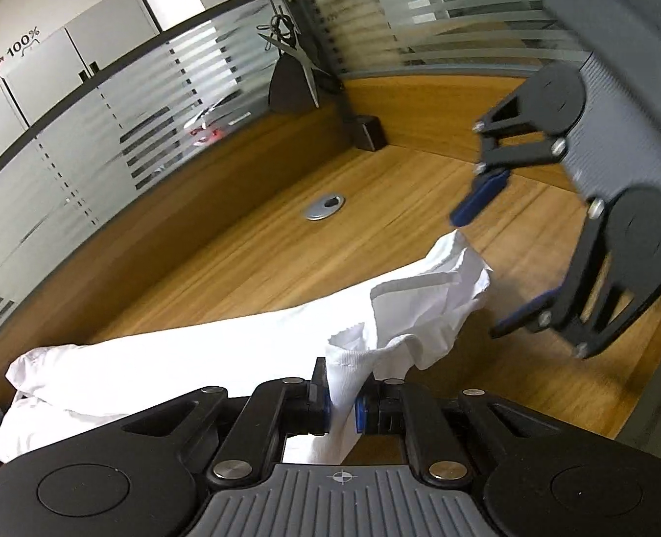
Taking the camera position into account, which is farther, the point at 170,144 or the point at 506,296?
the point at 170,144

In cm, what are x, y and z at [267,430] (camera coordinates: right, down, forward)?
(-1.3, 3.2, 6.7)

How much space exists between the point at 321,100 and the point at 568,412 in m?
0.549

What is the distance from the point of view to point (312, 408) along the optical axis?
91mm

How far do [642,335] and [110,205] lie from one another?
0.631m

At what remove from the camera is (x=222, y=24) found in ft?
1.450

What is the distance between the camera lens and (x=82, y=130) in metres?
0.409

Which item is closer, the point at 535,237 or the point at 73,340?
the point at 535,237

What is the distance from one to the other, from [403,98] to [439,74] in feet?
0.265

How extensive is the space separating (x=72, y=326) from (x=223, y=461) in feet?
1.841

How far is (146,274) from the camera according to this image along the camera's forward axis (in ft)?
1.669

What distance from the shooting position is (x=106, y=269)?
0.472 metres

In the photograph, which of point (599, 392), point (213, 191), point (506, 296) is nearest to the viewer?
point (599, 392)

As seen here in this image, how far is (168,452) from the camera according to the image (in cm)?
5.8

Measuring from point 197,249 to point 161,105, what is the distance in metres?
0.229

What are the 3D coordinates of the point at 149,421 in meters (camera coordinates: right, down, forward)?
(-0.041, 0.034, 0.070)

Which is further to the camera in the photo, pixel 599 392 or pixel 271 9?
pixel 271 9

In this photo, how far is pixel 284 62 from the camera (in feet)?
1.646

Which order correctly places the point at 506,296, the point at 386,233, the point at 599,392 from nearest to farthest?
the point at 599,392 < the point at 506,296 < the point at 386,233

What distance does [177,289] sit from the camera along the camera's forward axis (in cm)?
47.5

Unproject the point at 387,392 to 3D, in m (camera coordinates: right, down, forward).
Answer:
(0.016, 0.035, 0.098)

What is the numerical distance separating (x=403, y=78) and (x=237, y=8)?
0.925 ft

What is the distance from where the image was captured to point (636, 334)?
17.4 centimetres
